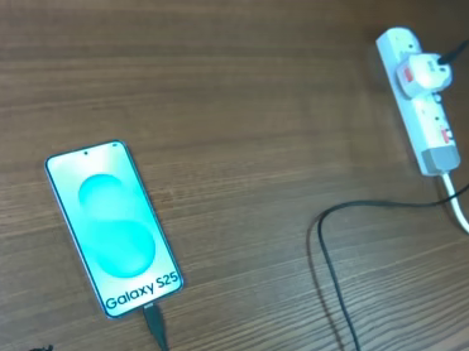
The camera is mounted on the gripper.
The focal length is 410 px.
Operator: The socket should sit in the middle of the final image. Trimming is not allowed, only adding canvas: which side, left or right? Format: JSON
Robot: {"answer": "right"}
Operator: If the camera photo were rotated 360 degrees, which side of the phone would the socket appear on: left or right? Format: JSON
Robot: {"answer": "right"}
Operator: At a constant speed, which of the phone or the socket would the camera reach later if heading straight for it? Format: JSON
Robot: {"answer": "the socket"}
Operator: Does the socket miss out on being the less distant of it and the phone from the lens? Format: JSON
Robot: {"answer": "yes"}
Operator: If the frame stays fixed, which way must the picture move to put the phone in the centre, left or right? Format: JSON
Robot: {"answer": "right"}
